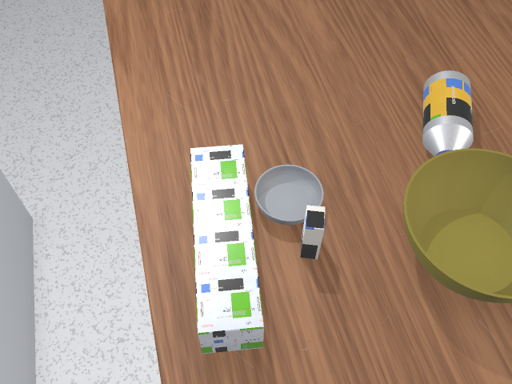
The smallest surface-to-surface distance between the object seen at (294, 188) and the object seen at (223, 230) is 1 centimetre.
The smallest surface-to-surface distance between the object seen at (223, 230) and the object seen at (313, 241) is 5 centimetres.
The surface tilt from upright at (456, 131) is 57°.
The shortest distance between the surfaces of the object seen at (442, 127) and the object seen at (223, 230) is 23 centimetres.
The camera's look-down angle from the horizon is 55°.
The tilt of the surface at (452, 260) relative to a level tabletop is 0°.
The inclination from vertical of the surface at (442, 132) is 47°.
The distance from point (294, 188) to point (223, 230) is 14 centimetres.
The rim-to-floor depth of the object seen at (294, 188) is 2 centimetres.
